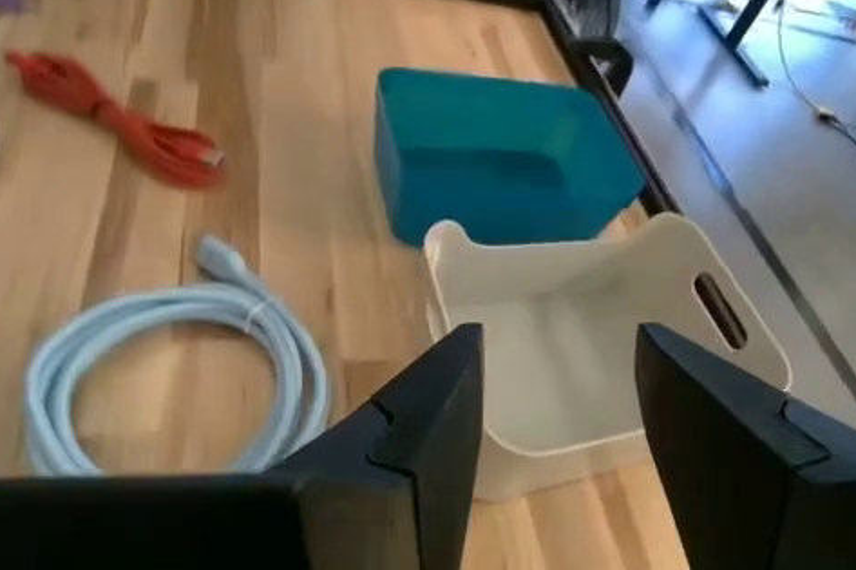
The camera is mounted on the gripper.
Which way should I jog the tool to line it up with the white bin at (x=574, y=344), left or right?
A) right
B) left
A) right
Would a 19 inches advance of the TCP along its approach vector fall short of the white bin at (x=574, y=344)?
A) Yes
B) No
B) No
